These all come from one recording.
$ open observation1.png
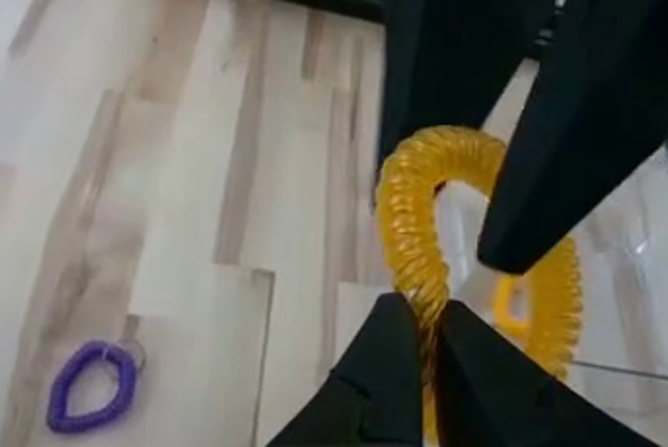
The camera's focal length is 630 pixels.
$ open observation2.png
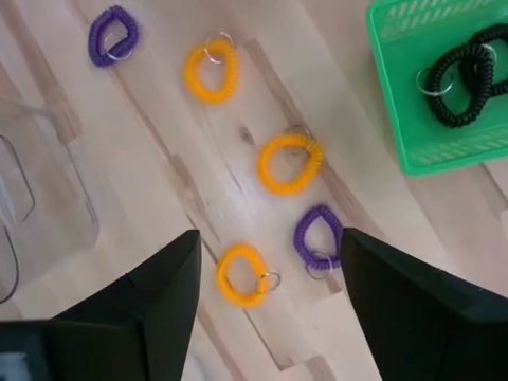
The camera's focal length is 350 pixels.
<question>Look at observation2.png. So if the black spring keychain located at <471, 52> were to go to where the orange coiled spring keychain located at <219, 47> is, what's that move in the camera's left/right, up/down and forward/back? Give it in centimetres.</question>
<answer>18.0 centimetres to the left / 2.4 centimetres up / 5.1 centimetres forward.</answer>
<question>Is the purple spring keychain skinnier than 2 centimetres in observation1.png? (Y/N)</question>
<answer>N.</answer>
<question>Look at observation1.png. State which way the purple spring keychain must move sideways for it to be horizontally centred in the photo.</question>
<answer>Right.</answer>
